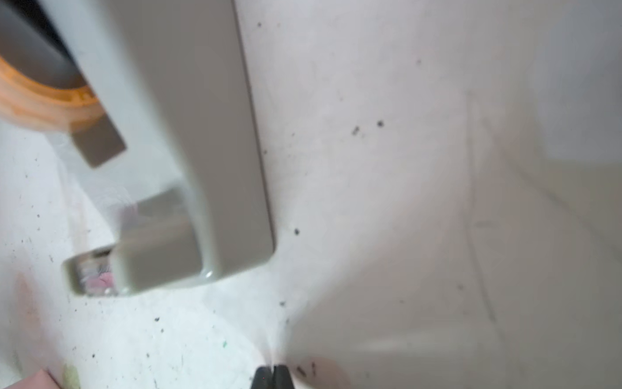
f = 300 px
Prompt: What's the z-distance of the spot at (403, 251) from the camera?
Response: Close to 7.6 centimeters.

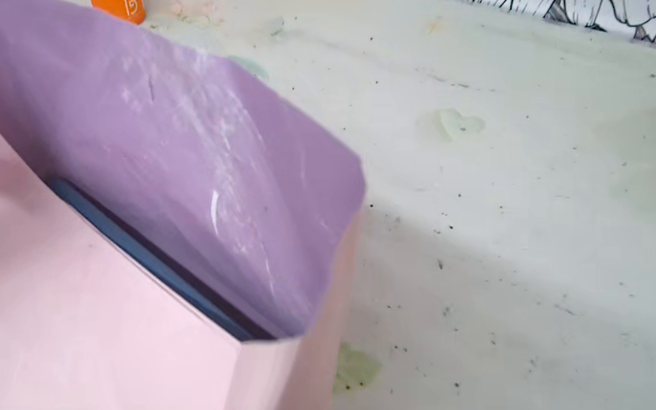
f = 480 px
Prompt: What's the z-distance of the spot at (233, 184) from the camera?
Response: Close to 11.7 centimeters.

